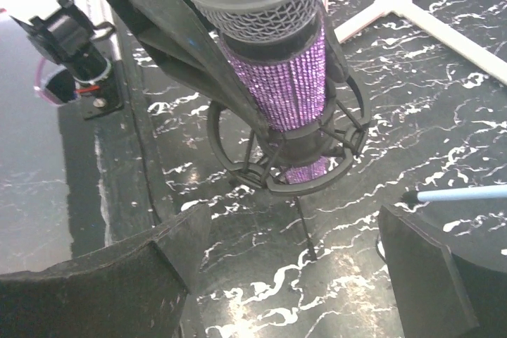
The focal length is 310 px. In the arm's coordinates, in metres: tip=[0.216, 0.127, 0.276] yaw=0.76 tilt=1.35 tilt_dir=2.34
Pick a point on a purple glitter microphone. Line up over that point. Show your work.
Purple glitter microphone: pixel (271, 44)
Where the gripper would land: (304, 284)
Error right in the picture ≈ -0.003 m
Error up in the picture ≈ 0.035 m
Picture right, in the arm's axes = (cos(yaw), sin(yaw)) = (cos(0.76), sin(0.76)) = (0.725, 0.689)
Picture up, in the arm's axes = (-sin(yaw), cos(yaw)) = (-0.689, 0.725)
Move = error right · picture right + error up · picture up = -0.003 · (0.725, 0.689) + 0.035 · (-0.689, 0.725) = (-0.026, 0.023) m
Goal = tip + move = (0.216, 0.127) + (-0.026, 0.023) = (0.190, 0.150) m
Length of the move = √((-0.026)² + 0.023²) = 0.035 m
Lined up already (within 0.02 m)? 0.035 ≥ 0.02, so no
